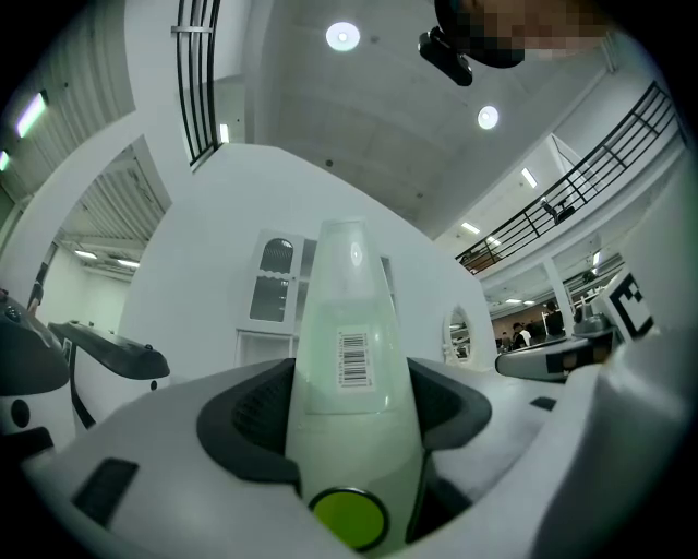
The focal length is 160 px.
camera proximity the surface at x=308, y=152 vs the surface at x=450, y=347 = the surface at x=450, y=347
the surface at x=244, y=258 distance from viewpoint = 1.1 m
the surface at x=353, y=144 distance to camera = 3.7 m
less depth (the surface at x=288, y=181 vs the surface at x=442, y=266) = the surface at x=288, y=181
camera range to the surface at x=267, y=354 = 0.9 m
